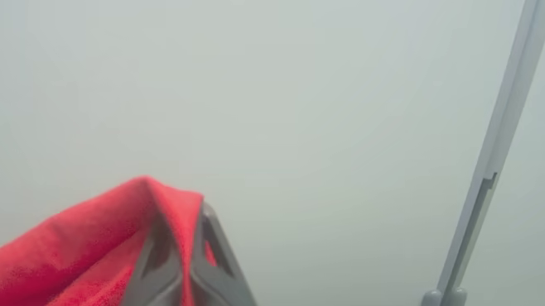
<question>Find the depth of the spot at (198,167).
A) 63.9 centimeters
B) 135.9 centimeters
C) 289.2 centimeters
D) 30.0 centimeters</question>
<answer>A</answer>
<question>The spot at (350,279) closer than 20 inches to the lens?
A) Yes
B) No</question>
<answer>B</answer>
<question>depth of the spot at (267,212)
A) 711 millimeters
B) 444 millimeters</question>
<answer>A</answer>
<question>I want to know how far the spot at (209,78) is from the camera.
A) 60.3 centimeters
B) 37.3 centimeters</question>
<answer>A</answer>
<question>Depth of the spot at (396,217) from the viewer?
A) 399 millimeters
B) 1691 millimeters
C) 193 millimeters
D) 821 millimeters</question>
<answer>D</answer>
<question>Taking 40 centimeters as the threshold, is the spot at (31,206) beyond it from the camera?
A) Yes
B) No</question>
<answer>A</answer>
